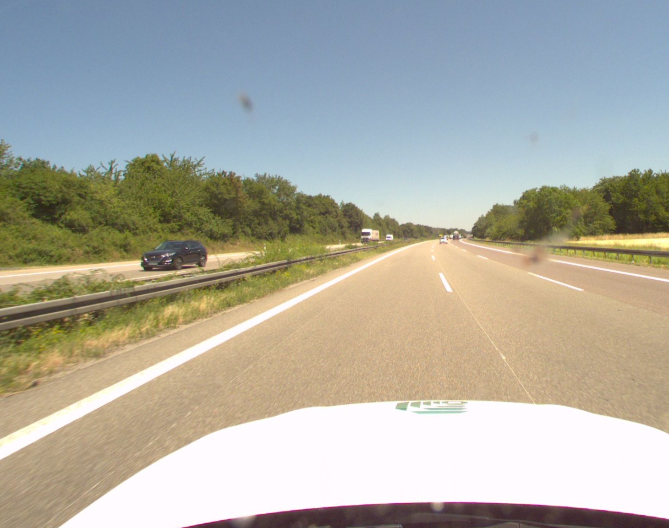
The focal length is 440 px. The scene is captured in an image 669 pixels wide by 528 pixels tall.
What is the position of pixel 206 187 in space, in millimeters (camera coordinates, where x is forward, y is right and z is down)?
(62838, -16018, -10206)

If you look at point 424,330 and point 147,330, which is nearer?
point 424,330

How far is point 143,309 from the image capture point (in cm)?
908

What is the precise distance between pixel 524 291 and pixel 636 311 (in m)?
3.79

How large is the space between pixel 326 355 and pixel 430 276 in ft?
38.0

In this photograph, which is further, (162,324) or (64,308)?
(162,324)

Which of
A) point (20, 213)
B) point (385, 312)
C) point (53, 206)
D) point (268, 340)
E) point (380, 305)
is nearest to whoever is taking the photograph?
point (268, 340)

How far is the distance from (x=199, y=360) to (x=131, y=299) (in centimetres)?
372

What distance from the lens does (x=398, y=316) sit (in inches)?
344

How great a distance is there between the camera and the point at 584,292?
36.6 feet

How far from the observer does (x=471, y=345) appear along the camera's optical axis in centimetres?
609

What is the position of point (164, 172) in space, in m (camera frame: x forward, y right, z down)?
(61.47, -20.70, -11.63)

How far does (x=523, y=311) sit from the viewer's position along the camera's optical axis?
8.78m

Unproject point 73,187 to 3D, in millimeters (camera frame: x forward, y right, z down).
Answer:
(43356, -21646, -6717)

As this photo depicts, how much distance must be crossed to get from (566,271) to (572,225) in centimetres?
6010

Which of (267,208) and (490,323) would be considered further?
(267,208)

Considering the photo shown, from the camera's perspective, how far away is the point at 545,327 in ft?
23.0

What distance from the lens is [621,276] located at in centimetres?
1529

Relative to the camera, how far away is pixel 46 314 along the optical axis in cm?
766

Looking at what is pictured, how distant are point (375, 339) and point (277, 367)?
5.78 ft

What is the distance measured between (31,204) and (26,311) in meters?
37.6

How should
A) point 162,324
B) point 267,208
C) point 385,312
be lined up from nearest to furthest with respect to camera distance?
point 162,324, point 385,312, point 267,208

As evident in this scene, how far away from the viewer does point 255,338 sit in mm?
7459
